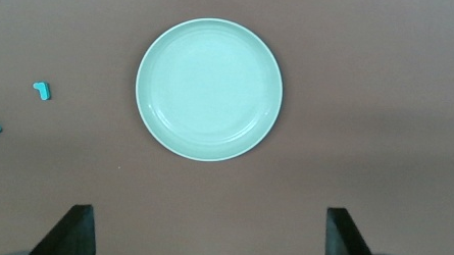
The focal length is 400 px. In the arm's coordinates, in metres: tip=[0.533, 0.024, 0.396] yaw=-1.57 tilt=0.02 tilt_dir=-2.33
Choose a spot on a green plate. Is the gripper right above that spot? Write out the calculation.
Green plate: pixel (209, 89)
Where the gripper would land: (225, 79)
Error right in the picture ≈ -0.023 m
Error up in the picture ≈ -0.013 m
Picture right, in the arm's axes = (cos(yaw), sin(yaw)) = (cos(-1.57), sin(-1.57)) = (0.001, -1.000)
Picture up, in the arm's axes = (-sin(yaw), cos(yaw)) = (1.000, 0.001)
Move = error right × picture right + error up × picture up = -0.023 × (0.001, -1.000) + (-0.013) × (1.000, 0.001) = (-0.013, 0.023) m
Target = tip + move = (0.533, 0.024) + (-0.013, 0.023) = (0.520, 0.047) m
Length of the move = √((-0.013)² + 0.023²) = 0.026 m
Lined up (within 0.02 m)? 0.026 ≥ 0.02, so no
